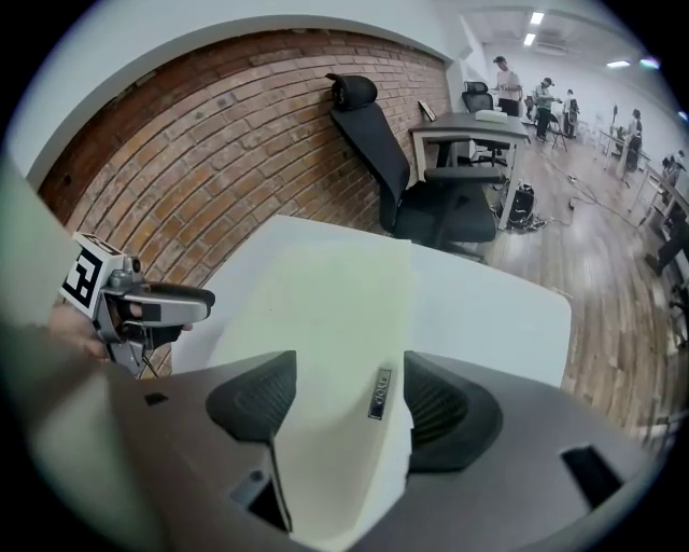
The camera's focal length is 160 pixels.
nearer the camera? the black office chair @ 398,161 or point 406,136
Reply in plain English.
The closer one is the black office chair @ 398,161.

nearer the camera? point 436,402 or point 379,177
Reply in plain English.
The closer one is point 436,402.

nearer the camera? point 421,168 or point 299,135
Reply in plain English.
The closer one is point 299,135.

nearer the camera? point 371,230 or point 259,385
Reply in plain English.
The closer one is point 259,385.

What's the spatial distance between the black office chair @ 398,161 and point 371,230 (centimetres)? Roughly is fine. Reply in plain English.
Approximately 46 cm.

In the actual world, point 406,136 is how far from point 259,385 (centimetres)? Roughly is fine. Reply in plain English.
roughly 146 cm

